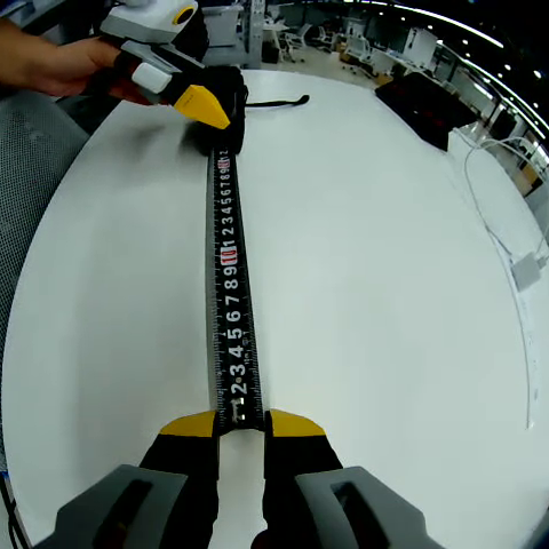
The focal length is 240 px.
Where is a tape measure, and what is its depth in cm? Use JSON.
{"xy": [231, 308], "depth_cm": 13.6}
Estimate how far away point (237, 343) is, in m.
0.126
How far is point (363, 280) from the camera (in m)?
0.165
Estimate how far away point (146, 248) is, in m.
0.169
